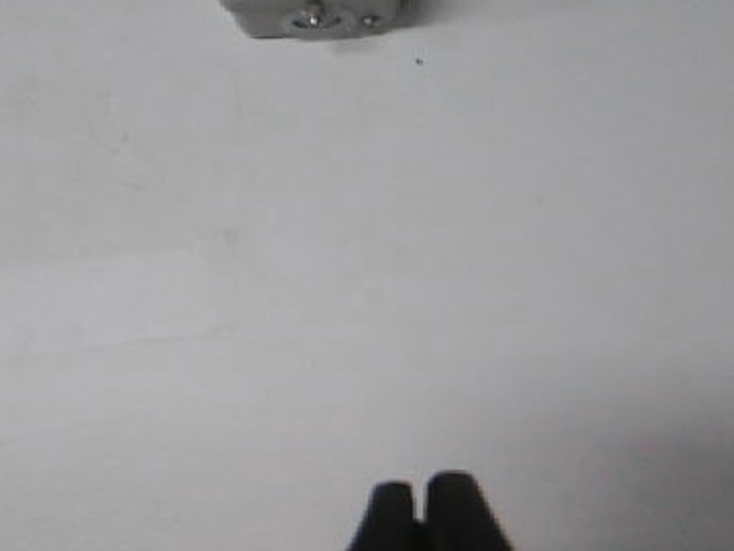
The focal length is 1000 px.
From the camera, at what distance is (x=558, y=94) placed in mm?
339

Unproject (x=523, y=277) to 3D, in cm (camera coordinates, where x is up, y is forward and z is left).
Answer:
(-0.1, 32.9, -5.2)

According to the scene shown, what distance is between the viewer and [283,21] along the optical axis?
331 millimetres

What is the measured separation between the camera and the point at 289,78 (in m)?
0.34

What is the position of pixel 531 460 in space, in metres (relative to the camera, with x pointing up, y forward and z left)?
(-0.060, 0.319, -0.053)

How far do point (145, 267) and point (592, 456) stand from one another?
0.522 feet

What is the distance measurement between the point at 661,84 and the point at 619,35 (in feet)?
0.07

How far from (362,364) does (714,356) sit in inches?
4.51

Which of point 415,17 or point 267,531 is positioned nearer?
point 267,531

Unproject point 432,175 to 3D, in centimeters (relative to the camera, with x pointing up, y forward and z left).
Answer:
(3.4, 33.7, -2.2)

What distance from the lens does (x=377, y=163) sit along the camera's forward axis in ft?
1.11

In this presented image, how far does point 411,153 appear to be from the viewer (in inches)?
13.34

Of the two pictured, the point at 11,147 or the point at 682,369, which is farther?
the point at 11,147

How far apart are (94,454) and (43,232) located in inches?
2.97

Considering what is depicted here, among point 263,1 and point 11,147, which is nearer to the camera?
point 263,1

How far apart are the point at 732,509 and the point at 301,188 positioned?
174mm

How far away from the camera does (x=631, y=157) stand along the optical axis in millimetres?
333

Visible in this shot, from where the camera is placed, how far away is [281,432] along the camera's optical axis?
326 millimetres

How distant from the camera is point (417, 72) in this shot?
34.3 cm

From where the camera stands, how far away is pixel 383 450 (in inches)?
12.72

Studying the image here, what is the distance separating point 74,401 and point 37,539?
0.145 feet
